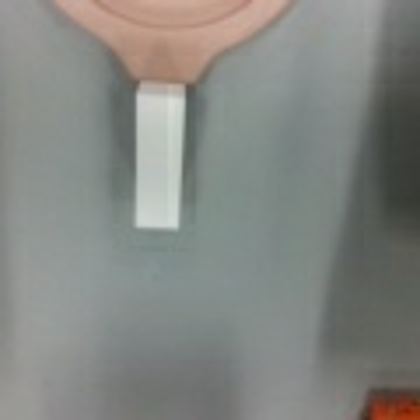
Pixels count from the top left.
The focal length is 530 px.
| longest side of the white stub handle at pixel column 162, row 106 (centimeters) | 6 |
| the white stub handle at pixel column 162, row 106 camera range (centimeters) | 21 |
